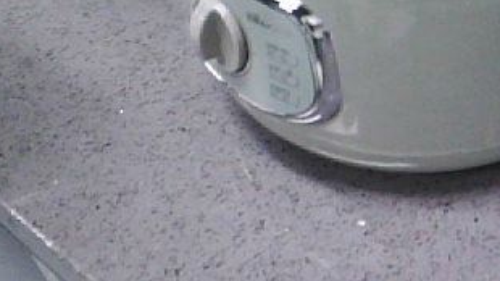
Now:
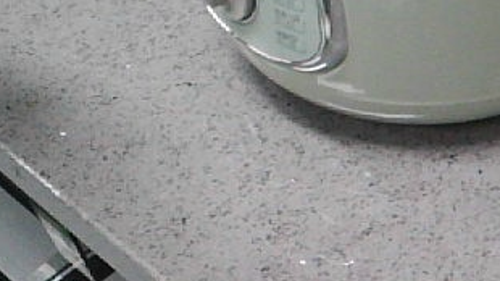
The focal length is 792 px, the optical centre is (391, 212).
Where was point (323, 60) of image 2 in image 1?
[317, 112]
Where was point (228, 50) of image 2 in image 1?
[222, 95]
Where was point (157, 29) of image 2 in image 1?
[151, 73]
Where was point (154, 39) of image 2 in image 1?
[147, 83]
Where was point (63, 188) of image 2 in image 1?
[55, 238]
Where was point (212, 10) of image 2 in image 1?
[205, 62]
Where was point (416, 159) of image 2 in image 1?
[412, 206]
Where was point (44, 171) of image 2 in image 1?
[36, 222]
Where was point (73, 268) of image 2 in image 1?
out of view
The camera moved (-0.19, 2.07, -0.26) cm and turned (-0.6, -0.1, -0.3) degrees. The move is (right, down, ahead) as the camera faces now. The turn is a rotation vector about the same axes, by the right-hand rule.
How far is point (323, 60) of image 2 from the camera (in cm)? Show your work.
Same point in image 1: (317, 112)
Lens distortion: small
Without the rotation = (317, 112) rotated by (0.6, 0.1, 0.3) degrees = (319, 103)
Disparity in y = 103 - 60 = 43 px
Pixels from centre = 103 - 212 = -109 px
Depth = (focal length × move down - pixels from centre × move ahead) / disparity = (792 × 2.07 - (-109) × (-0.26)) / 43 = (1639.44 - 28.34) / 43 = 1611.1 / 43 = 37.5 cm
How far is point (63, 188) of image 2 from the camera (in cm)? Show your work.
Same point in image 1: (55, 238)
Lens distortion: small
Without the rotation = (55, 238) rotated by (0.6, 0.1, 0.3) degrees = (57, 228)
Disparity in y = 228 - 188 = 40 px
Pixels from centre = 228 - 212 = 16 px
Depth = (focal length × move down - pixels from centre × move ahead) / disparity = (792 × 2.07 - 16 × (-0.26)) / 40 = (1639.44 - (-4.16)) / 40 = 1643.6 / 40 = 41.1 cm
